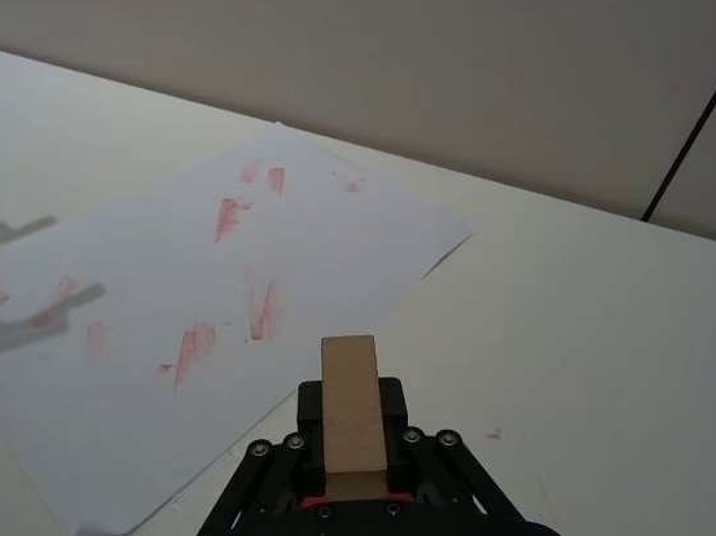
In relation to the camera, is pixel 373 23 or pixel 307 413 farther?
pixel 373 23

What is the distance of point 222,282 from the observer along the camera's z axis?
0.34 metres

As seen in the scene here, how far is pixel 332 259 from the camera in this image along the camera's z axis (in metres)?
0.36

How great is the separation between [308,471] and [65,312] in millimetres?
245

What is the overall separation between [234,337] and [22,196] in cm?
22.7

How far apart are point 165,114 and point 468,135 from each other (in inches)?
11.13

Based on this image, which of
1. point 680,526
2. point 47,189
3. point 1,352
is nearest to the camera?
point 680,526

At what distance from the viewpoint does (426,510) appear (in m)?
0.11

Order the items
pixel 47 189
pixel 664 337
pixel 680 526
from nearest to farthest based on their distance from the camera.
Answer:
pixel 680 526
pixel 664 337
pixel 47 189

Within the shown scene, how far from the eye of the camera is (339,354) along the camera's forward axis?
161 millimetres

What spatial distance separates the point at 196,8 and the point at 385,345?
1.120 feet

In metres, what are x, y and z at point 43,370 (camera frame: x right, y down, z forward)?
(-0.180, 0.059, 0.283)

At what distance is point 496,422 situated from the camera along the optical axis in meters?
0.28

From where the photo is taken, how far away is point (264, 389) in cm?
28.6

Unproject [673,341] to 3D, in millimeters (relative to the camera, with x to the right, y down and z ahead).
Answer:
(204, 47, 334)

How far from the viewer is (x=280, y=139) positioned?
1.511 ft

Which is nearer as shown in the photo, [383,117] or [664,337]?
[664,337]

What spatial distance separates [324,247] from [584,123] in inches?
8.59

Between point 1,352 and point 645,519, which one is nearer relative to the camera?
point 645,519

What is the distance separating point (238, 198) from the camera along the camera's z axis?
0.40 m

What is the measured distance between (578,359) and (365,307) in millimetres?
136

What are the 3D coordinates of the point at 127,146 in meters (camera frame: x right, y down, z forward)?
(-0.203, -0.107, 0.439)

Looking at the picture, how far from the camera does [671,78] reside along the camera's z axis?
0.35m
